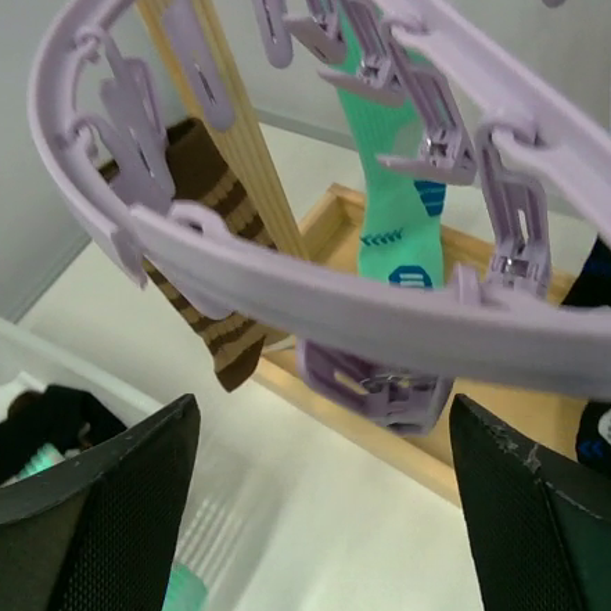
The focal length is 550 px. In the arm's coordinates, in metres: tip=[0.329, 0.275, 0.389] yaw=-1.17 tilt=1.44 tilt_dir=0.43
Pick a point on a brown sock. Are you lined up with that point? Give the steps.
Brown sock: at (205, 187)
Going straight down, the gripper lands at: (407, 586)
Offset right in the picture: about -0.073 m
Offset up in the picture: about 0.149 m
Picture right, in the arm's axes = (cos(yaw), sin(yaw)) = (cos(-1.17), sin(-1.17)) = (0.390, -0.921)
Picture up, in the arm's axes = (-sin(yaw), cos(yaw)) = (0.921, 0.390)
Move = offset right * picture right + offset up * picture up = -0.073 * (0.390, -0.921) + 0.149 * (0.921, 0.390) = (0.109, 0.125) m
Target = tip + move = (0.329, 0.275) + (0.109, 0.125) = (0.438, 0.400) m
Distance to move = sqrt(0.109^2 + 0.125^2) = 0.166 m
Lined up (within 0.02 m)? 0.166 >= 0.02, so no
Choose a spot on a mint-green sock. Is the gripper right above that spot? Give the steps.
Mint-green sock: at (399, 251)
Going straight down, the gripper lands at: (407, 586)
Offset right in the picture: about 0.018 m
Offset up in the picture: about 0.281 m
Picture right, in the arm's axes = (cos(yaw), sin(yaw)) = (cos(-1.17), sin(-1.17)) = (0.390, -0.921)
Picture up, in the arm's axes = (-sin(yaw), cos(yaw)) = (0.921, 0.390)
Move = offset right * picture right + offset up * picture up = 0.018 * (0.390, -0.921) + 0.281 * (0.921, 0.390) = (0.266, 0.093) m
Target = tip + move = (0.329, 0.275) + (0.266, 0.093) = (0.595, 0.368) m
Distance to move = sqrt(0.266^2 + 0.093^2) = 0.282 m
Lined up (within 0.02 m)? 0.282 >= 0.02, so no
